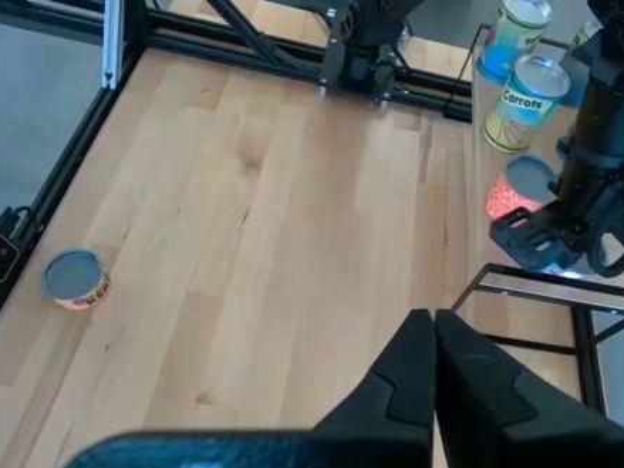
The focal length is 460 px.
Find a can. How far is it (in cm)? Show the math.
Location: (510, 27)
Opposite edges: (493, 26), (530, 47)
Apparent size = √((530 - 493)² + (47 - 26)²) = 43 px
Real size ≈ 5.7 cm
Depth = focal length · real size / apparent size = 460 · 5.7 / 43 = 61.0 cm
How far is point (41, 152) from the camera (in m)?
1.53
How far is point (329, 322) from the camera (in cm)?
58.9
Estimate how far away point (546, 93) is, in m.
0.52
